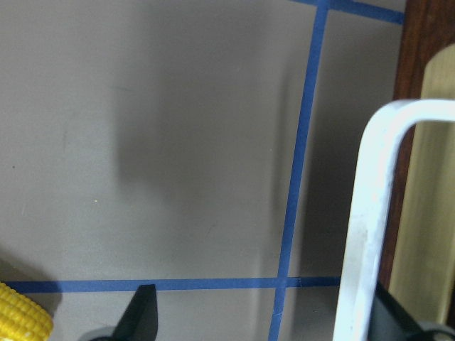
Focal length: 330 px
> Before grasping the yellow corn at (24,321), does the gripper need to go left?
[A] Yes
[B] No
[A] Yes
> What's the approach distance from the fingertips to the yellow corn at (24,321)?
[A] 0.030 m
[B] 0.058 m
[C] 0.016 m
[B] 0.058 m
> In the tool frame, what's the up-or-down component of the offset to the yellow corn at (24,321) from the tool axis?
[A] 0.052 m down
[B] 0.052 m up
[A] 0.052 m down
